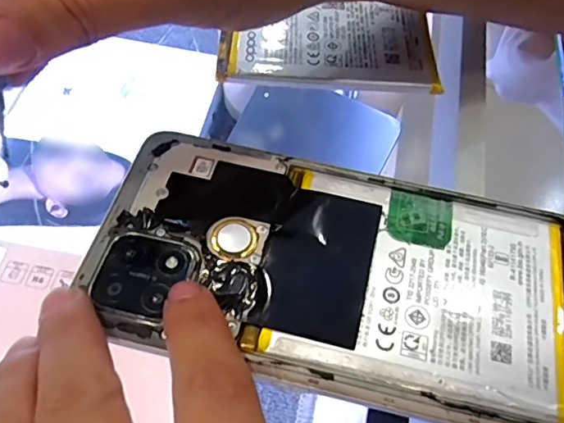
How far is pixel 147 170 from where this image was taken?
0.170m

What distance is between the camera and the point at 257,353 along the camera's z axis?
0.138 m

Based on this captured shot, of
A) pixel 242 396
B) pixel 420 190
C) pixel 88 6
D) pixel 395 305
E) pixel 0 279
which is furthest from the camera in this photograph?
pixel 0 279

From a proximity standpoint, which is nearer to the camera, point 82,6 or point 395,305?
point 82,6

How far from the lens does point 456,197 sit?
170 millimetres

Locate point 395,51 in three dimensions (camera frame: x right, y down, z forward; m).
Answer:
(0.046, -0.065, 0.214)

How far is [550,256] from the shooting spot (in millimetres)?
157

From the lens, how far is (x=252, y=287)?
0.486ft

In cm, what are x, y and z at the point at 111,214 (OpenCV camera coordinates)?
(-5.2, 0.1, 16.0)

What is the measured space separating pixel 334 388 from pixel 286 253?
41 millimetres

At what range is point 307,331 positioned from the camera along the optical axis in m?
0.141

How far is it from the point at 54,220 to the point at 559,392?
392 mm

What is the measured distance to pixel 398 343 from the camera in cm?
14.0

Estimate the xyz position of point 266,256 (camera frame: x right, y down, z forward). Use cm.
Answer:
(-0.4, 1.4, 15.4)

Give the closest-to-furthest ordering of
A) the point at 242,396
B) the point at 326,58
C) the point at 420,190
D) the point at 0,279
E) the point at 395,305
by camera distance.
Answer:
the point at 242,396 < the point at 395,305 < the point at 420,190 < the point at 326,58 < the point at 0,279

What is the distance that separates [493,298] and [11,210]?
40.0 centimetres

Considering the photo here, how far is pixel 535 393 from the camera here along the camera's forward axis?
0.439 feet

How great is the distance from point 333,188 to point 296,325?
0.048 m

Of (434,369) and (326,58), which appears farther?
(326,58)

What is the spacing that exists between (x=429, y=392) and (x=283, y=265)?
52 millimetres

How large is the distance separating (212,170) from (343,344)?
0.071 m

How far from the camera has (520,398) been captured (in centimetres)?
13.3

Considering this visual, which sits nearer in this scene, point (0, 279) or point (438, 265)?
point (438, 265)
